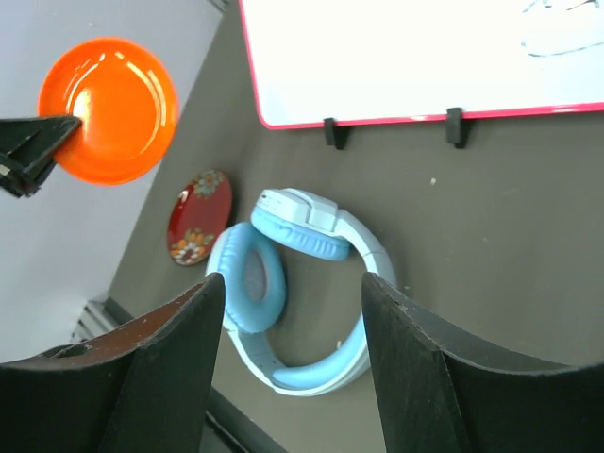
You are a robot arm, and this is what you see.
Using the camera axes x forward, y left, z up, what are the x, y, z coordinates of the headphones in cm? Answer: 33.5, 0.3, 0.9
